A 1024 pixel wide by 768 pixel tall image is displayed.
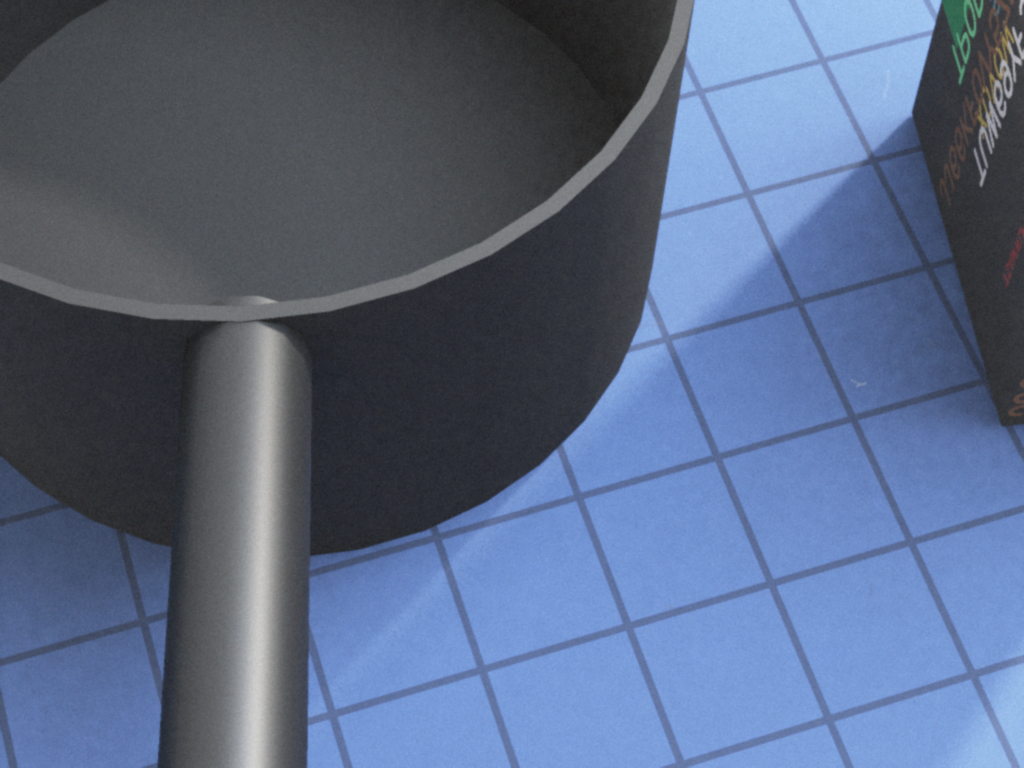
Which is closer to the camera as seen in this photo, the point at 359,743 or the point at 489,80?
the point at 359,743

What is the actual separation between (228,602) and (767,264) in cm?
19.7

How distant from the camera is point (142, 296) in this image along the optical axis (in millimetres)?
468

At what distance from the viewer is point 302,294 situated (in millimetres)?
468

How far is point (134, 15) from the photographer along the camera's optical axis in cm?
50.9

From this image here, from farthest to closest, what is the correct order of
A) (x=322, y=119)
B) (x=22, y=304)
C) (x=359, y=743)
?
(x=322, y=119) → (x=359, y=743) → (x=22, y=304)

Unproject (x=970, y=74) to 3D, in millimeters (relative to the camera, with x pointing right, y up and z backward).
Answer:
(97, 65, -450)

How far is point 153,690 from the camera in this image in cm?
42.5

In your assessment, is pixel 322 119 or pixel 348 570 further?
pixel 322 119

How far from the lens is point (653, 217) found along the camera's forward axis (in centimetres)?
43.0

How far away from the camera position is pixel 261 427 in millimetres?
343

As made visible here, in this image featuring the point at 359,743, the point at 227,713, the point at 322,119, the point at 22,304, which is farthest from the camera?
the point at 322,119

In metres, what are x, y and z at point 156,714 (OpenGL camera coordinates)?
(-0.070, -0.065, -0.422)

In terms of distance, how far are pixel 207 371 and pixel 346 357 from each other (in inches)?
1.18

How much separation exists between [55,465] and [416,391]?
8.4cm

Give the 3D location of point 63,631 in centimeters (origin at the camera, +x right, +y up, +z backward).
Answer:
(-9.1, -5.0, -43.1)

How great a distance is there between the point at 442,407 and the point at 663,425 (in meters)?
0.072

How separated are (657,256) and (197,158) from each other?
10.7 cm

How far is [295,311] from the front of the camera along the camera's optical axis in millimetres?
358

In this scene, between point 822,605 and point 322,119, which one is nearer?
point 822,605

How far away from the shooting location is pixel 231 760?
0.988 ft

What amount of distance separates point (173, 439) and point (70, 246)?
0.313 feet

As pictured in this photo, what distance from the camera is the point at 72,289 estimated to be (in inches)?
14.18
